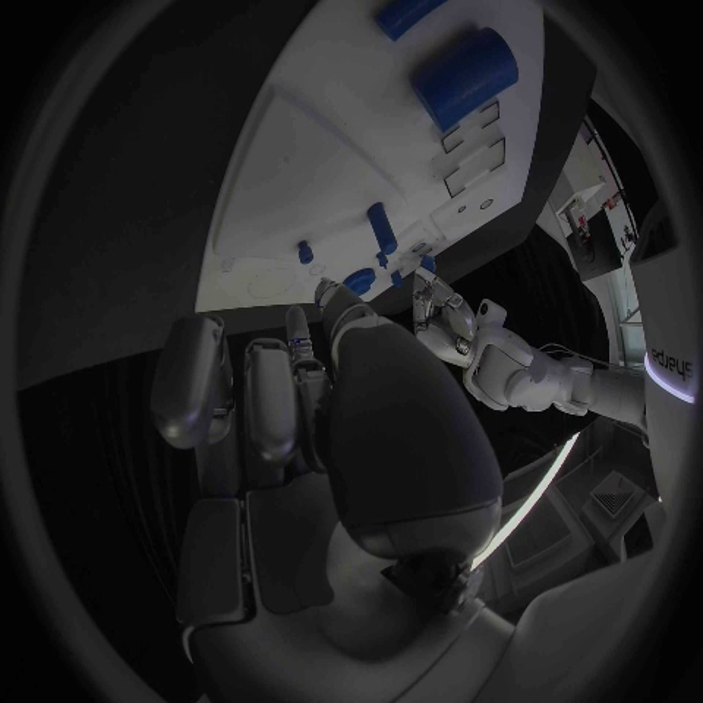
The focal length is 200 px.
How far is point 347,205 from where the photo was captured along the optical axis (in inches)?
5.89

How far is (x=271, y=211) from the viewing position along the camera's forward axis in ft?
0.40

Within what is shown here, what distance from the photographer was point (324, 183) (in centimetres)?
12.0

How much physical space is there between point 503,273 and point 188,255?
1.58 meters

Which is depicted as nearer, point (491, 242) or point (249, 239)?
point (249, 239)

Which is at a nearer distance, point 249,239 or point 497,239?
point 249,239

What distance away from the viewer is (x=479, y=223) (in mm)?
275

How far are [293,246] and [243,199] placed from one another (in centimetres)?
6.9

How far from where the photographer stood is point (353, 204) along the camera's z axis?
0.15m

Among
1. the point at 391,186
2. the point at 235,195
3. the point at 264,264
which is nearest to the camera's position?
the point at 235,195

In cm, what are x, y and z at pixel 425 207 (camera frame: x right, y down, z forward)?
(9.8, -14.2, 20.7)

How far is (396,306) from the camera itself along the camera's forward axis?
28.25 inches

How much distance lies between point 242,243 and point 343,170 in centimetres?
8.9

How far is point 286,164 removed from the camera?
95mm

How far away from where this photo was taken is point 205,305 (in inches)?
8.07

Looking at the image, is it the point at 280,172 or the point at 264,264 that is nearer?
the point at 280,172

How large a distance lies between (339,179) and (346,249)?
10.9cm

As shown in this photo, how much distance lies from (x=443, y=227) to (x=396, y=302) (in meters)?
0.41

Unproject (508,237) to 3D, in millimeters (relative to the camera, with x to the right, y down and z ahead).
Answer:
(463, -258, 410)

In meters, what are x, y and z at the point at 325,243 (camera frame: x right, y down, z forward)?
(-0.021, -0.088, 0.189)

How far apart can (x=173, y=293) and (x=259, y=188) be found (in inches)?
5.98

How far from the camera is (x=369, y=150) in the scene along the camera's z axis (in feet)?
0.39

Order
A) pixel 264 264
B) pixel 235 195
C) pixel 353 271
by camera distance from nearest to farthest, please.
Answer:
pixel 235 195, pixel 264 264, pixel 353 271
